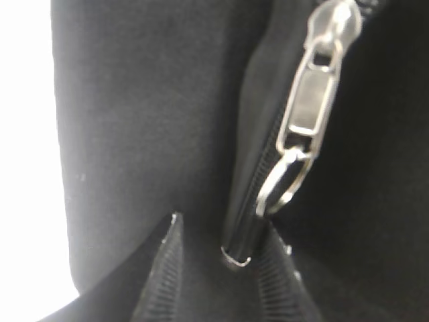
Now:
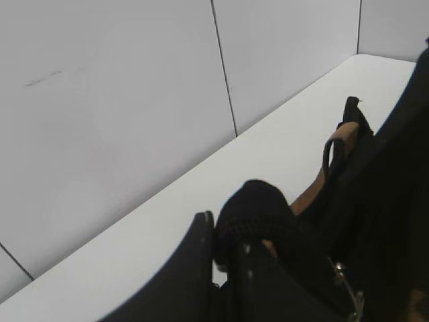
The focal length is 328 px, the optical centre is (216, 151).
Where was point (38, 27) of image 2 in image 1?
out of view
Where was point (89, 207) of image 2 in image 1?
out of view
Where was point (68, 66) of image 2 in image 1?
out of view
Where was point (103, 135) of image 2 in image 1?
out of view
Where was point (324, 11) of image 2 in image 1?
out of view
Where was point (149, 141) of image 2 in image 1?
out of view
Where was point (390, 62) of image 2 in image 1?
out of view
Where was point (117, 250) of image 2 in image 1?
out of view
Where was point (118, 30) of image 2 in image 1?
out of view
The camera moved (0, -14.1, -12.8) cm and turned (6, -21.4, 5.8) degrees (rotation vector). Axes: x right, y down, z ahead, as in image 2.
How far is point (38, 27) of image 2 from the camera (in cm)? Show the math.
Match in image 1: out of view, so can't triangulate
Depth by eye ≈ 41.0 cm
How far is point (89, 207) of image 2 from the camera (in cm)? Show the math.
Match in image 1: out of view, so can't triangulate
Depth by eye ≈ 55.3 cm
